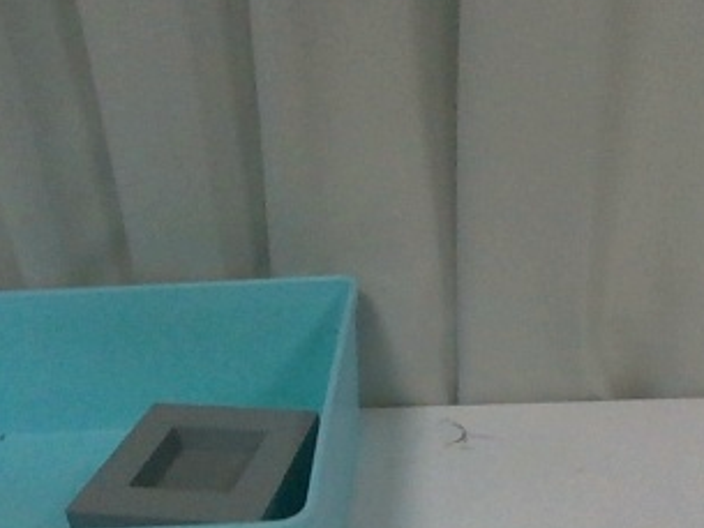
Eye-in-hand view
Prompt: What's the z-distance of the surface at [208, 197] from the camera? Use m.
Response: I'd say 0.562 m.

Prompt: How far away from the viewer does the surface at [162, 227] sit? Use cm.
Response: Approximately 57.4 cm.

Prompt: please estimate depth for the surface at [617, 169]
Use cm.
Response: Close to 52.3 cm.

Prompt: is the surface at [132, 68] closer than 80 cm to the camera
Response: Yes.

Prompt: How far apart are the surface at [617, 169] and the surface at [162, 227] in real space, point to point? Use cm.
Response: About 27.0 cm, straight-line.

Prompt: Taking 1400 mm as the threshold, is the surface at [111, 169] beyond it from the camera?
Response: No.

